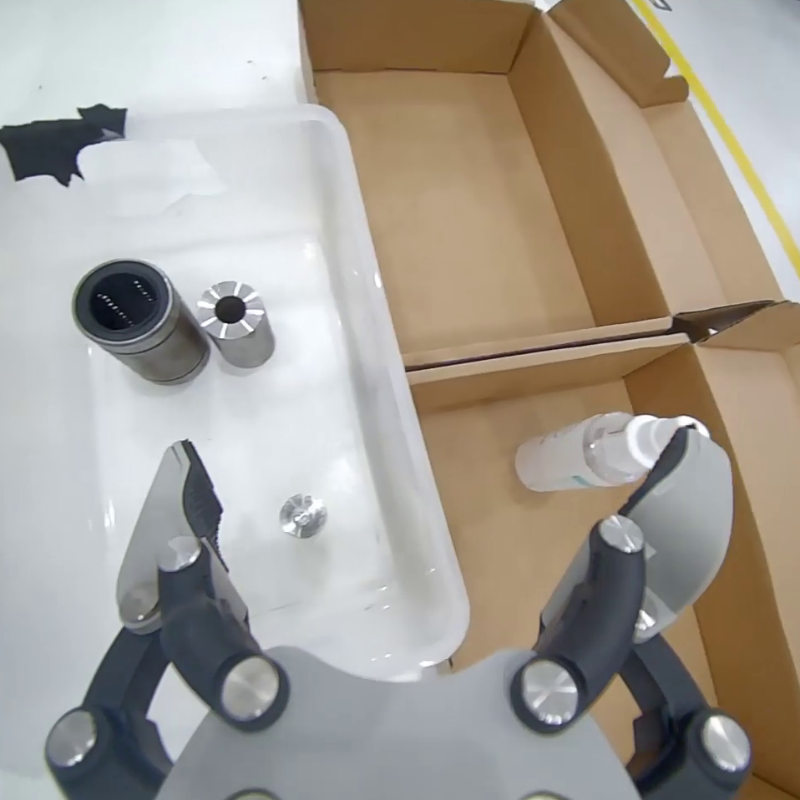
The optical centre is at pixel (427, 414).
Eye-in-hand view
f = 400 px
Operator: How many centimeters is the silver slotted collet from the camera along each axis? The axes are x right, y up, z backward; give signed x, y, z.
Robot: [-11.3, 5.7, -24.4]
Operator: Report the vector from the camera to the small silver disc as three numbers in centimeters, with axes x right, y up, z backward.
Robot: [-6.4, -5.6, -22.1]
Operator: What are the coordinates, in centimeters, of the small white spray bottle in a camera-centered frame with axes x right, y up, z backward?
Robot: [9.0, -2.0, -20.8]
